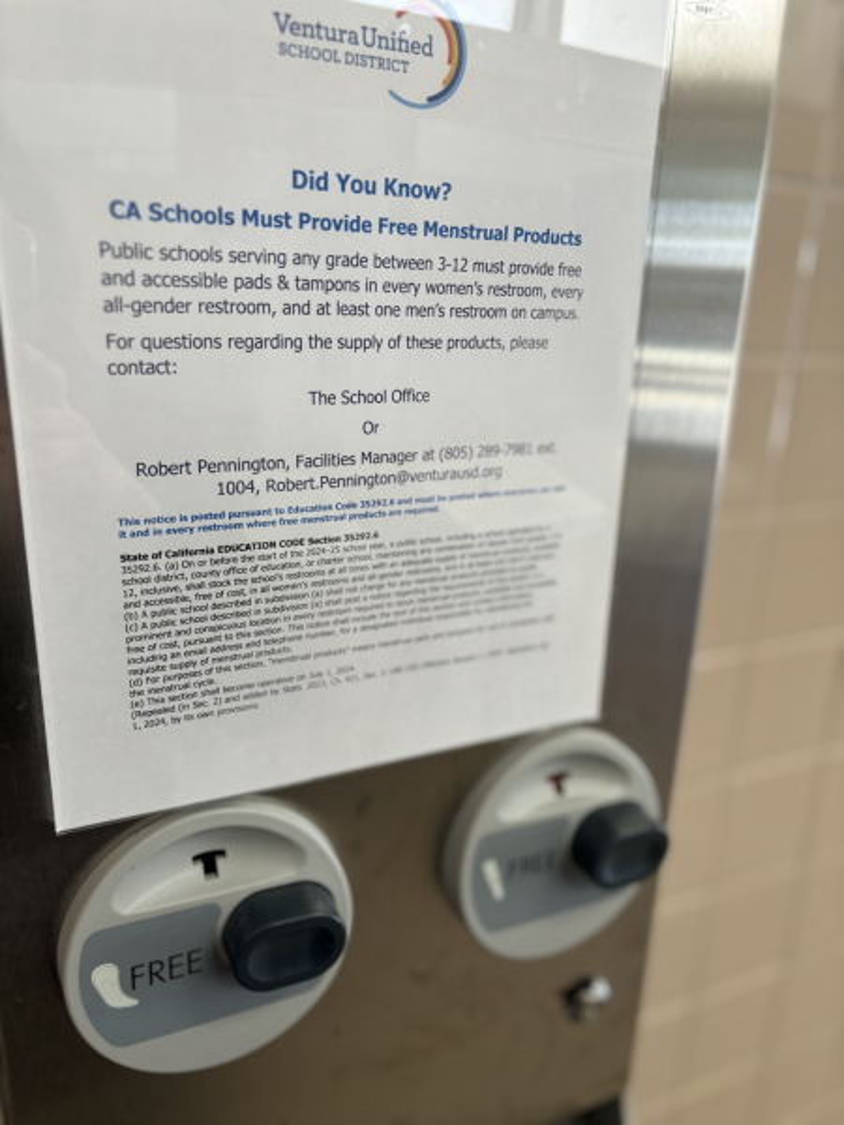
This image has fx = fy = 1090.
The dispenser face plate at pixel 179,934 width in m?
0.097 metres.
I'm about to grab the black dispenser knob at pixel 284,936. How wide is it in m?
0.037 metres.
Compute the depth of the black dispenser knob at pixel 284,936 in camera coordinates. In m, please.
0.343 metres.
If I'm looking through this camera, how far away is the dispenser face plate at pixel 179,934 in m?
0.344 metres.
